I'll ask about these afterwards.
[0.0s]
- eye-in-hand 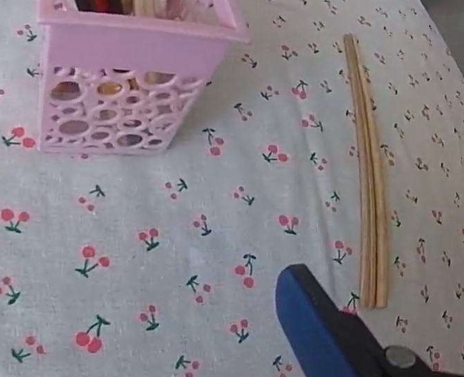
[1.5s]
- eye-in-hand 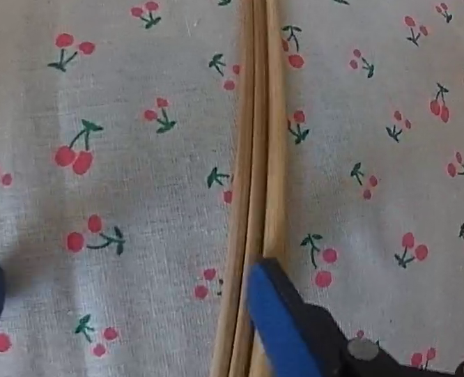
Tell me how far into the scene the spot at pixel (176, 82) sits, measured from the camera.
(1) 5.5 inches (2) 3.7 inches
1
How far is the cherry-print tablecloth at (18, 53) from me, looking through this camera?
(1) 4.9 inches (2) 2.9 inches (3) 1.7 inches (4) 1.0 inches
1
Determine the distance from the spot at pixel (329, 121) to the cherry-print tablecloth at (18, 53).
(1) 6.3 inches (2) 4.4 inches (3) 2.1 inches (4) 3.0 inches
2
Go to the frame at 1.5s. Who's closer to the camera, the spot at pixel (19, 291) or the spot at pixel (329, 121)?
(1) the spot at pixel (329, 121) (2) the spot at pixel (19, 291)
2
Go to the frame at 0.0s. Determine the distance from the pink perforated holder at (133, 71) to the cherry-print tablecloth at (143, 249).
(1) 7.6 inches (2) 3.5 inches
2
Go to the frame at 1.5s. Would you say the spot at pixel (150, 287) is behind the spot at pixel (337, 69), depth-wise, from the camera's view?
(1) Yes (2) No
2
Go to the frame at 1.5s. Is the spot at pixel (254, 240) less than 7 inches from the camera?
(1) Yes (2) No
1
